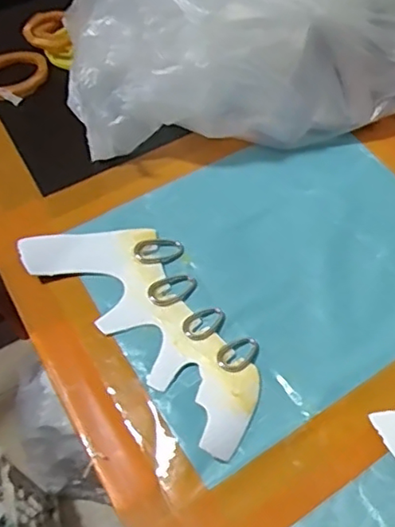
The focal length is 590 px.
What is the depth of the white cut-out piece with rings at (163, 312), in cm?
39.7
